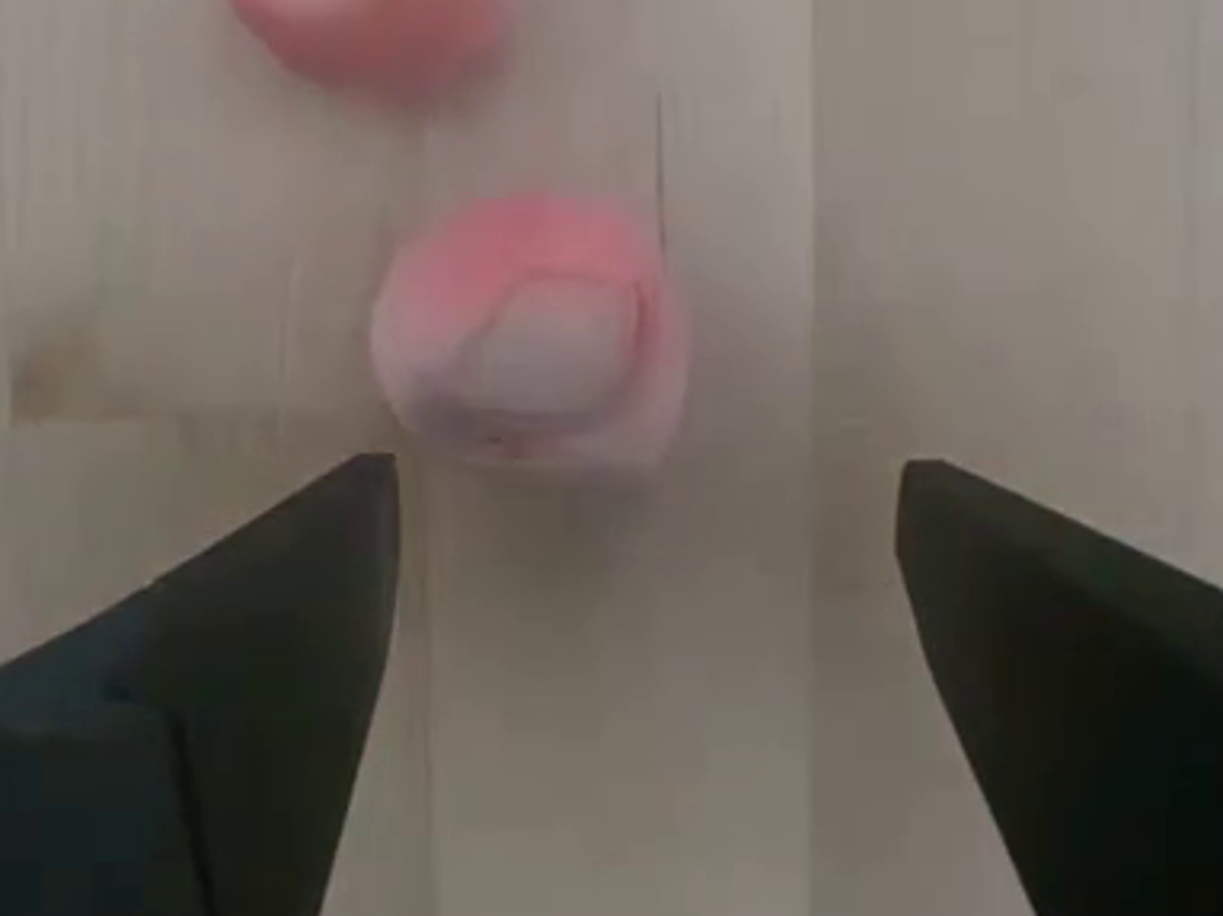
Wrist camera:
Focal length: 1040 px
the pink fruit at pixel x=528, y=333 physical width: 0.03 m
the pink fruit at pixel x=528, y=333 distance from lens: 0.09 m
